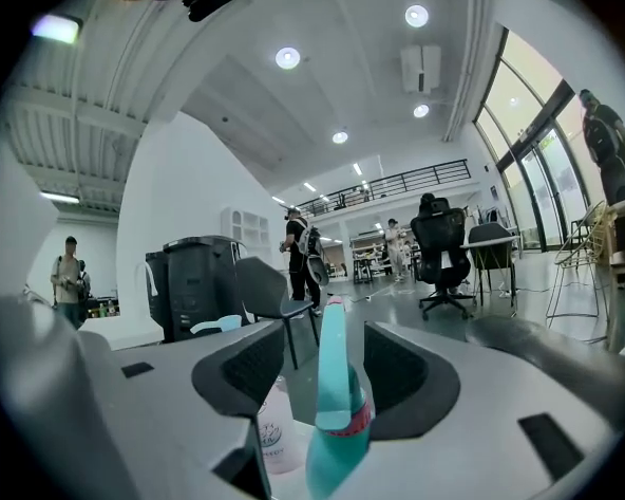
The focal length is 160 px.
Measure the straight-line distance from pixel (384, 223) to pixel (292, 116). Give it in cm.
Best guess: 535 cm.
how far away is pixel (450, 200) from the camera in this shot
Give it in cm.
It's roughly 427 cm from the lens.
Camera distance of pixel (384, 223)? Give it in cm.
Around 597 cm.
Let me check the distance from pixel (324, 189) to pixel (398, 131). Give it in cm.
Looks like 402 cm.
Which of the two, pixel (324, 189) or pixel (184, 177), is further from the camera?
The more distant is pixel (324, 189).
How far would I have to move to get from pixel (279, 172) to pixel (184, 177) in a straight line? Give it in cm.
Best guess: 606 cm.
